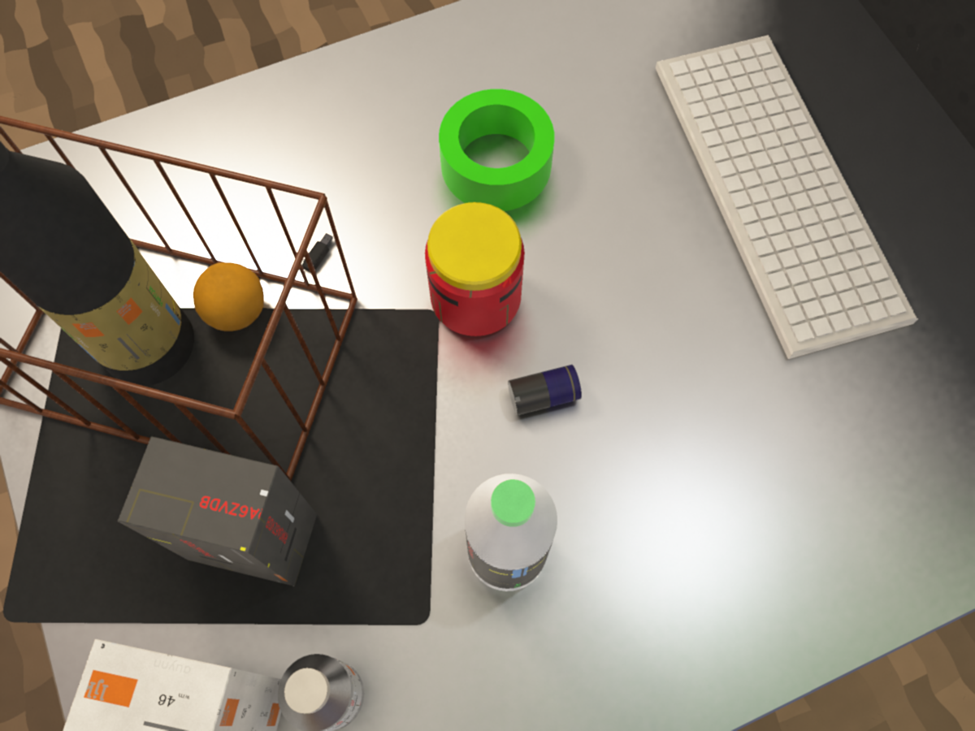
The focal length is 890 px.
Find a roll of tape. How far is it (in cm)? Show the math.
Location: (496, 120)
Opposite edges: (439, 142), (553, 155)
Apparent size = √((553 − 439)² + (155 − 142)²) = 115 px
Actual size ≈ 11.3 cm
Depth = focal length × actual size / apparent size = 890 × 11.3 / 115 = 87.5 cm
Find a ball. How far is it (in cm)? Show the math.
Location: (228, 296)
Opposite edges: (192, 296), (263, 296)
Apparent size = 263 − 192 = 71 px
Actual size ≈ 6.2 cm
Depth = focal length × actual size / apparent size = 890 × 6.2 / 71 = 77.7 cm
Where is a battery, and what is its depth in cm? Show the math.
Location: (544, 389)
Opposite edges: (510, 398), (579, 381)
Apparent size = √((579 − 510)² + (398 − 381)²) = 71 px
Actual size ≈ 6.4 cm
Depth = focal length × actual size / apparent size = 890 × 6.4 / 71 = 80.2 cm
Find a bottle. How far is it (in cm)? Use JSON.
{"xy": [320, 694], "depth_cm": 62.6}
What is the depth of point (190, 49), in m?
2.146
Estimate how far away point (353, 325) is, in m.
0.852
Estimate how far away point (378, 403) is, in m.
0.822
